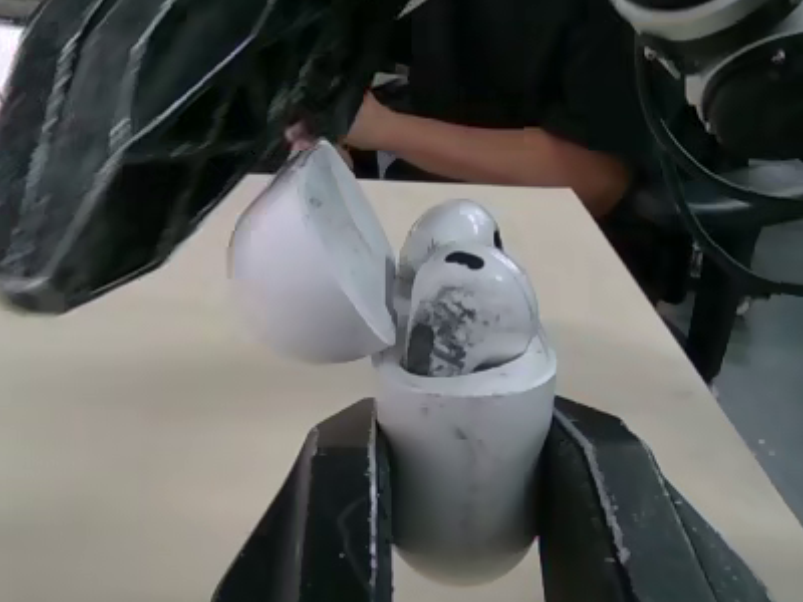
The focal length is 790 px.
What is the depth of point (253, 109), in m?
0.087
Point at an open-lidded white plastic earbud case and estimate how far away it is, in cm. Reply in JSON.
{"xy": [318, 285], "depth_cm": 7.2}
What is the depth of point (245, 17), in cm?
8.1
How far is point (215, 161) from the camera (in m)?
0.085
